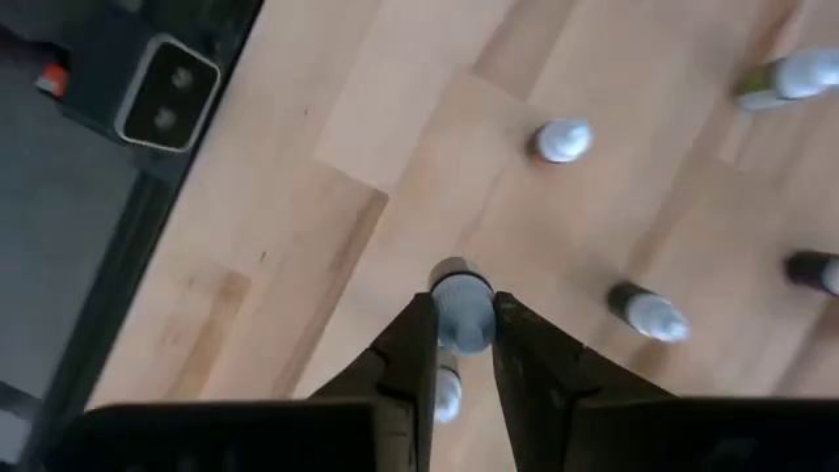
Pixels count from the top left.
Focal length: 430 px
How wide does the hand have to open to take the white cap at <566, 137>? 2.2 cm
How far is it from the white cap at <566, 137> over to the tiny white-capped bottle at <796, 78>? 10.0 cm
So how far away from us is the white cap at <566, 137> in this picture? 16.7 cm
